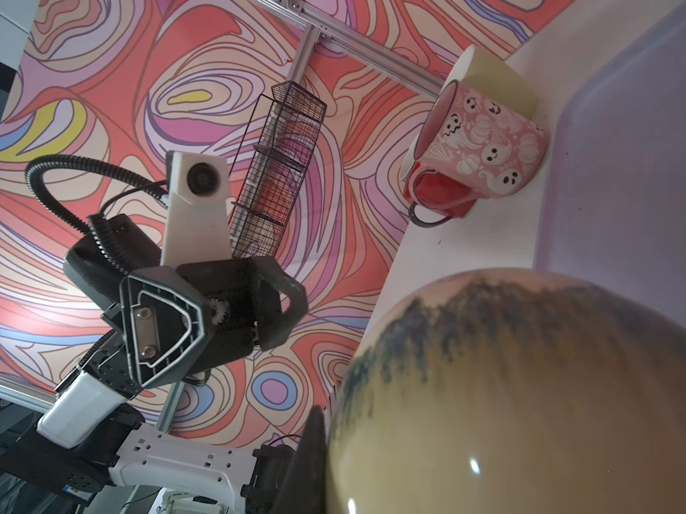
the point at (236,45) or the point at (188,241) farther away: the point at (236,45)
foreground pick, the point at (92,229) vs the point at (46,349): the point at (92,229)
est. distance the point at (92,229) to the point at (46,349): 77 cm
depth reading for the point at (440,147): 31 cm
